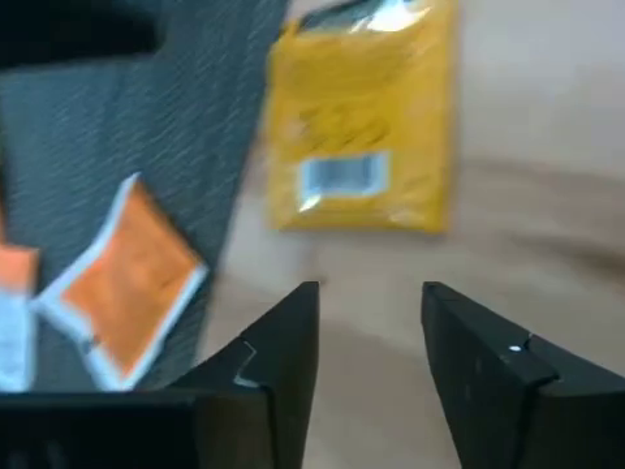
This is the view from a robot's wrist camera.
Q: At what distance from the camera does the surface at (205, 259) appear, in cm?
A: From where the picture was taken, the surface at (205, 259) is about 17.3 centimeters away.
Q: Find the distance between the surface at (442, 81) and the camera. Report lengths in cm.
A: The surface at (442, 81) lies at roughly 11.8 centimeters from the camera.
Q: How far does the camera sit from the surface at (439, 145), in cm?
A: The camera is separated from the surface at (439, 145) by 11.7 centimeters.
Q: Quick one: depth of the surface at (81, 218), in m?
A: In camera coordinates, the surface at (81, 218) has a depth of 0.225 meters.
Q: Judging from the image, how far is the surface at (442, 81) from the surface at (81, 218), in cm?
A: The surface at (442, 81) and the surface at (81, 218) sit about 19.2 centimeters from each other.
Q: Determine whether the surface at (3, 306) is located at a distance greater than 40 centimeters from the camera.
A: no
